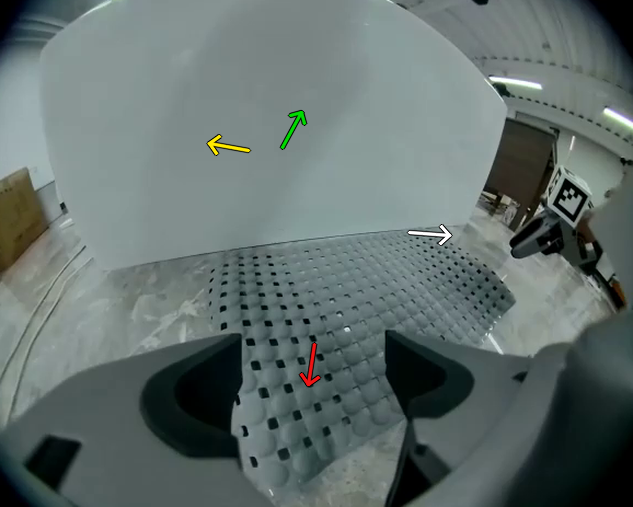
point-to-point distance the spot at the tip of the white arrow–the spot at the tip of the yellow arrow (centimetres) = 72.8
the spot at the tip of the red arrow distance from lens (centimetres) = 15.4
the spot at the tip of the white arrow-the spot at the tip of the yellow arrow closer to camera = spot at the tip of the yellow arrow
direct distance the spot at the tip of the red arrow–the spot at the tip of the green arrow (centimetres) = 41.0
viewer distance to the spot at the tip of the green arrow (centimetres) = 24.3
